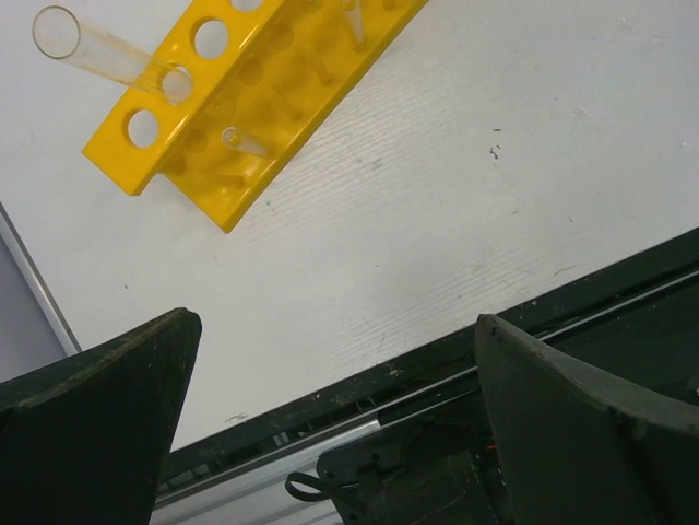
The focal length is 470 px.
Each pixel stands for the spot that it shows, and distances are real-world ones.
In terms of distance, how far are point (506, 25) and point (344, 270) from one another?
0.672ft

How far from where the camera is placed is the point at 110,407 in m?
0.096

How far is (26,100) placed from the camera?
368 millimetres

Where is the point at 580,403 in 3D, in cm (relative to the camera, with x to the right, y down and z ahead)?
(3.9, 2.4, 7.9)

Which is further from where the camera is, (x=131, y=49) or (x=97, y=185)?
(x=97, y=185)

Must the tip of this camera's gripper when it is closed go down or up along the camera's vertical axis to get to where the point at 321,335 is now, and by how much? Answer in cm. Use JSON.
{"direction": "down", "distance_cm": 3.8}

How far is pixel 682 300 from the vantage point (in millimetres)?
338

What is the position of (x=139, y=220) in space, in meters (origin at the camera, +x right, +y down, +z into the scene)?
(-0.166, -0.033, 0.372)

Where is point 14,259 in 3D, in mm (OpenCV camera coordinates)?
(-294, -2, 412)

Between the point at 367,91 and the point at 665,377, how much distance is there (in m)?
0.302

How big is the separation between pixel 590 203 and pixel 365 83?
0.595 feet

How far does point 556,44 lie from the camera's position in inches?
12.64

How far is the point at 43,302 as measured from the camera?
0.414 metres

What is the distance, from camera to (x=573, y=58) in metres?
0.321

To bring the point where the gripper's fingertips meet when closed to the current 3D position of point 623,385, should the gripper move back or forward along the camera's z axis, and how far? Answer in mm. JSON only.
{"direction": "back", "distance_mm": 62}

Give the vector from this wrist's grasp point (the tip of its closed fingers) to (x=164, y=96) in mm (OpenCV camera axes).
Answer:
(-95, -108, 105)

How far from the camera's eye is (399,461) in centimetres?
36.6

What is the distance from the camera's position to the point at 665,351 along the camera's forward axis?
1.122 ft

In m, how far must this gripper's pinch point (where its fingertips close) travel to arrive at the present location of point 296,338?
0.230

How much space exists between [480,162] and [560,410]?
27.5 centimetres

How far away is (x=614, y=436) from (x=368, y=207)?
29.1 centimetres

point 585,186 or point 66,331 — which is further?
point 66,331

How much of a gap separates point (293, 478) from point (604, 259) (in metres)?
0.282

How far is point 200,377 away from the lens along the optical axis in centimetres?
38.6

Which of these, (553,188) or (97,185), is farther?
(97,185)

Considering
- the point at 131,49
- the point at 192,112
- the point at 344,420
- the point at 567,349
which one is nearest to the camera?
the point at 131,49

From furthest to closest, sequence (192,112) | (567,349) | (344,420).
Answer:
1. (344,420)
2. (567,349)
3. (192,112)
